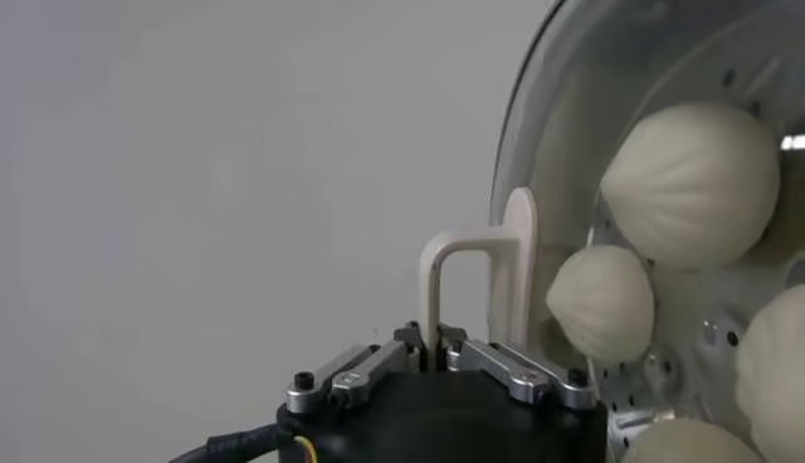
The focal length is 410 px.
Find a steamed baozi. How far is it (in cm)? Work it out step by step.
Position in the image: (689, 183)
Edge pixels: (650, 258), (739, 109)
Apparent span = sqrt((739 - 650)^2 + (258 - 109)^2) = 174 px
Physical span ≈ 7.4 cm
Distance from the camera = focal length * physical span / apparent span = 410 * 7.4 / 174 = 17.4 cm
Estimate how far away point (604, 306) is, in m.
0.25
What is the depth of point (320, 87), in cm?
47.2
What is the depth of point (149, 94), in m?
0.48
